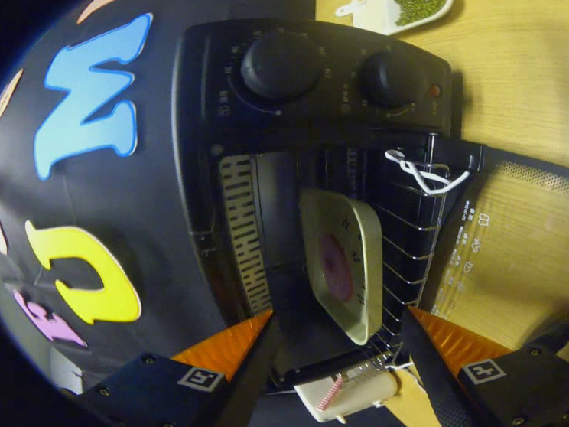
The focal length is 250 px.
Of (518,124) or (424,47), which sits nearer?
(518,124)

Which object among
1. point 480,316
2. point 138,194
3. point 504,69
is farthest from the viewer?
point 138,194

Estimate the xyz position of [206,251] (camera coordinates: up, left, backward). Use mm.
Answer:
(-23, 43, -128)

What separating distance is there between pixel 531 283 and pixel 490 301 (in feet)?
0.129

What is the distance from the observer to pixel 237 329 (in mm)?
126

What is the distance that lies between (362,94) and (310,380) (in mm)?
272

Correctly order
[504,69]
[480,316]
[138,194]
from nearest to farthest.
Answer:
[504,69] < [480,316] < [138,194]

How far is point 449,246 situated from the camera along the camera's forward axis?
144 mm

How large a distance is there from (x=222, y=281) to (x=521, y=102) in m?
0.232

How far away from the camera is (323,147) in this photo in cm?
12.6

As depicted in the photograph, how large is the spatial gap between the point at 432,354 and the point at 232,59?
7.14 inches

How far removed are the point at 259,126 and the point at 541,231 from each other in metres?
0.161

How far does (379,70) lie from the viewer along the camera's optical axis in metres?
0.100

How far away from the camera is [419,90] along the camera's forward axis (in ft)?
0.345

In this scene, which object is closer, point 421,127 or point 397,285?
point 421,127

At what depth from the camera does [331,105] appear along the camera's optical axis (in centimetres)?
11.3

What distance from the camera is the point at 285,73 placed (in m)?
0.091

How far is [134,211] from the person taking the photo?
1.241 ft

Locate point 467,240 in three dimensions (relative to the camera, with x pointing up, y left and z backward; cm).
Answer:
(-2.1, -12.1, -12.9)

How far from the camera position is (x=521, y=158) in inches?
3.02

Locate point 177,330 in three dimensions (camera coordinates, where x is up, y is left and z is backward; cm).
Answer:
(-31.7, 28.0, -49.3)

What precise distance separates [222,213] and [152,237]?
354 mm
